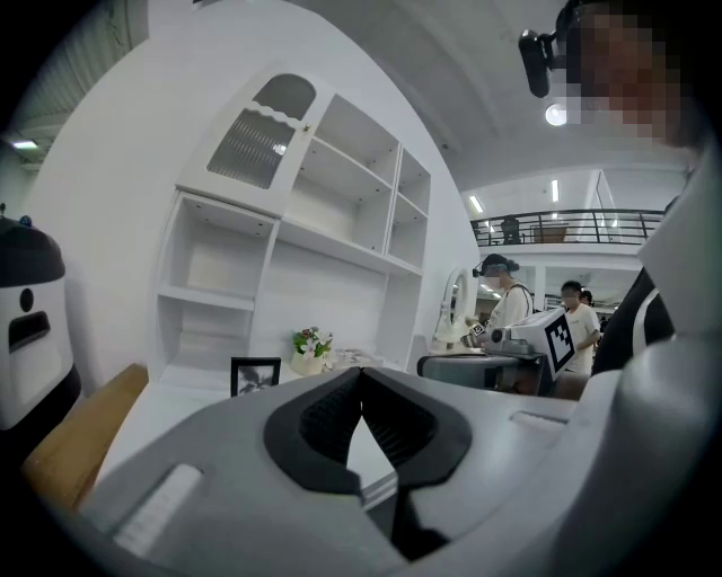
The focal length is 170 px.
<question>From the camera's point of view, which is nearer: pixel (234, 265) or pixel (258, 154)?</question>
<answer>Pixel (258, 154)</answer>
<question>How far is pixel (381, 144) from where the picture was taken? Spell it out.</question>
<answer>Seventy-six centimetres</answer>
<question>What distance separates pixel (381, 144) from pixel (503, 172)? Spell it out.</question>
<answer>Five hundred twenty-three centimetres</answer>
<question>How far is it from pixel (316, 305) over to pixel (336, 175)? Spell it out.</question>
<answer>Sixty centimetres</answer>
